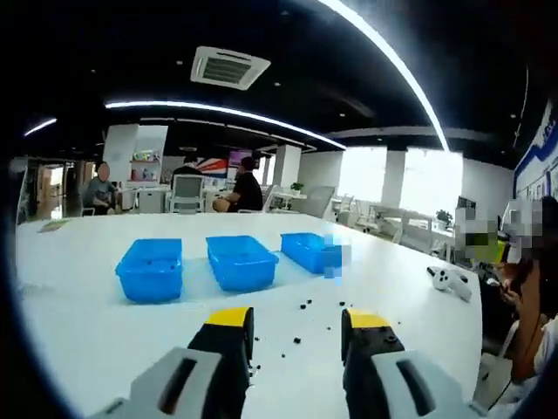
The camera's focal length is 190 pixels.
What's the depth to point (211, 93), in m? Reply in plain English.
Point (211, 93) sits 2.47 meters from the camera.
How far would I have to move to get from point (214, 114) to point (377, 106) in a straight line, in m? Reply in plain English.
The estimated distance from point (377, 106) to point (214, 114) is 3.67 meters.
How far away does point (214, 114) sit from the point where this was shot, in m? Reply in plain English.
The distance from the camera to point (214, 114) is 3.58 meters.
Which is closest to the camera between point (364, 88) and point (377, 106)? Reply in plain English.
For point (364, 88) versus point (377, 106), closer to the camera is point (364, 88).
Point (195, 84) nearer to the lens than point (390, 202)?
Yes.
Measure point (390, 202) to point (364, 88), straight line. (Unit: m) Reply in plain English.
The vector from point (390, 202) to point (364, 88) has a length of 3.13 meters.
